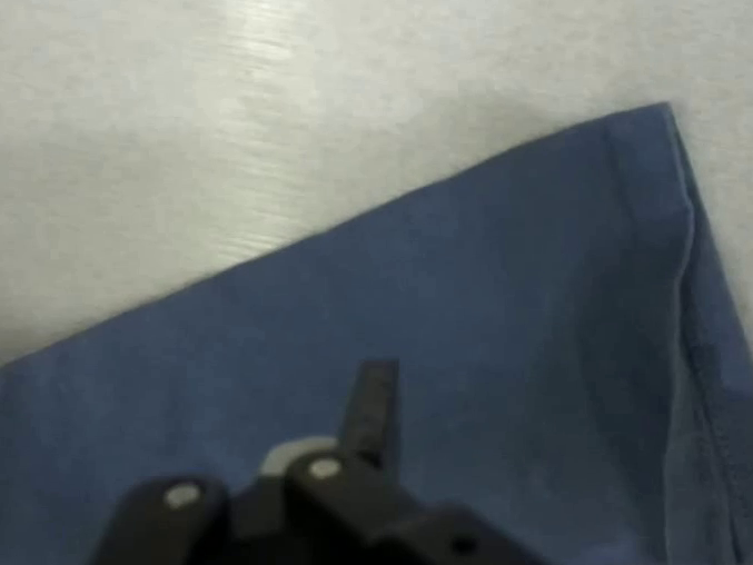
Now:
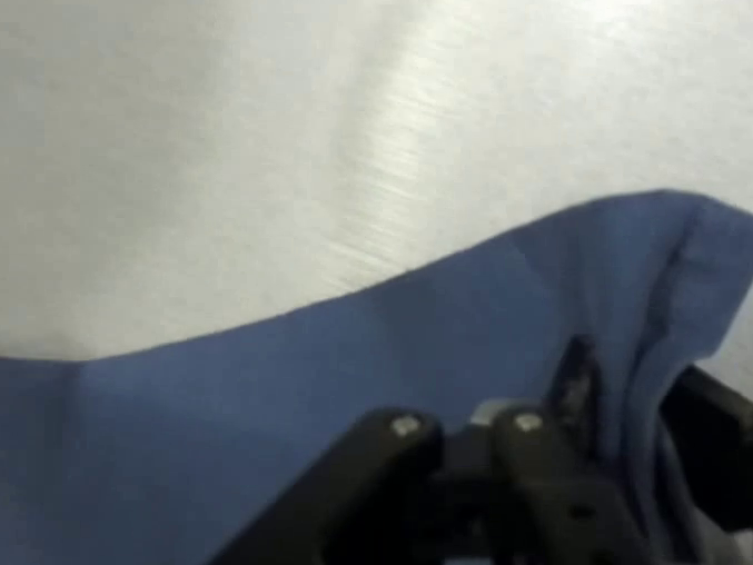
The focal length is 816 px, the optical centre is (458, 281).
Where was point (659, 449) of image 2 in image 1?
on the gripper
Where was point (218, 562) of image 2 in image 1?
on the gripper
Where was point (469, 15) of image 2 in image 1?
out of view
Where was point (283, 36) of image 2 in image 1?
out of view
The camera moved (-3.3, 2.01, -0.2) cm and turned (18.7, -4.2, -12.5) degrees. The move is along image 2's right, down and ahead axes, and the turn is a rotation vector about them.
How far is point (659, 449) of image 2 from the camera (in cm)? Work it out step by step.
Match in image 1: it moves with the camera, so can't triangulate
Depth by eye ≈ 14.5 cm
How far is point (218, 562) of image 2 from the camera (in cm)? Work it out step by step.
Match in image 1: it moves with the camera, so can't triangulate
Depth by eye ≈ 9.6 cm
